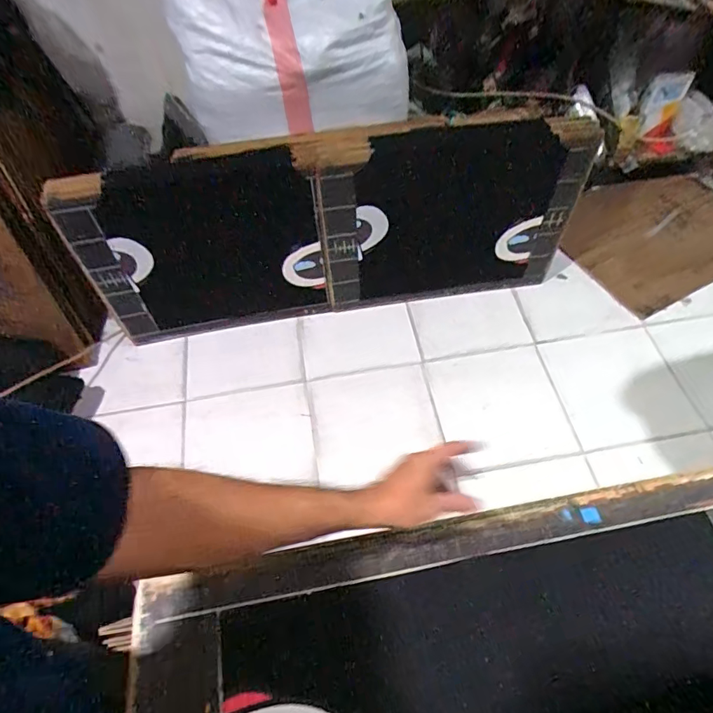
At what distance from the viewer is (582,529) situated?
57.6cm

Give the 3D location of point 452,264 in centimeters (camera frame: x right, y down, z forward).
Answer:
(34.4, -32.8, 167.6)

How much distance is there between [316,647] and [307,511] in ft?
0.593

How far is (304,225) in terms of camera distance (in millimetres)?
1432

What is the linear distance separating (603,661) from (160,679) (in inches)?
18.49

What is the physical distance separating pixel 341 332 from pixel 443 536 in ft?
3.849

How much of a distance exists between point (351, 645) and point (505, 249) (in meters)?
1.378

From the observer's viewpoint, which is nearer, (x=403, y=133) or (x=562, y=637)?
(x=562, y=637)

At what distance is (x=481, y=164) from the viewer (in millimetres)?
1393

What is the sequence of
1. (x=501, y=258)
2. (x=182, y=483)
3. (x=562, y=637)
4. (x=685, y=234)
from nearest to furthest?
(x=182, y=483), (x=562, y=637), (x=501, y=258), (x=685, y=234)

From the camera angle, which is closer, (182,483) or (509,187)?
(182,483)

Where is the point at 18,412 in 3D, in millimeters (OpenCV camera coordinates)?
(-279, 46, 387)

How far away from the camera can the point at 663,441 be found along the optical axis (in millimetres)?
1477

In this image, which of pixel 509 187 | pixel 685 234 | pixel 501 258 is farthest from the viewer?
pixel 685 234

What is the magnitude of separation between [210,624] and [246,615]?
0.040m

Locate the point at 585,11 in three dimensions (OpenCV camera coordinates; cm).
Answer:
(68.4, -103.1, 140.0)

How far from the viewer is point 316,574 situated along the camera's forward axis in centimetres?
54.2

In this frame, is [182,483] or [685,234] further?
[685,234]

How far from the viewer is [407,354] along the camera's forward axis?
5.346 ft

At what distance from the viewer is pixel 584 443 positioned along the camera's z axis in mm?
1463

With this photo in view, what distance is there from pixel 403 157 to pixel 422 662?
4.117ft

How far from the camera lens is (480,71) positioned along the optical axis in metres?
1.640

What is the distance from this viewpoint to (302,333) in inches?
65.55
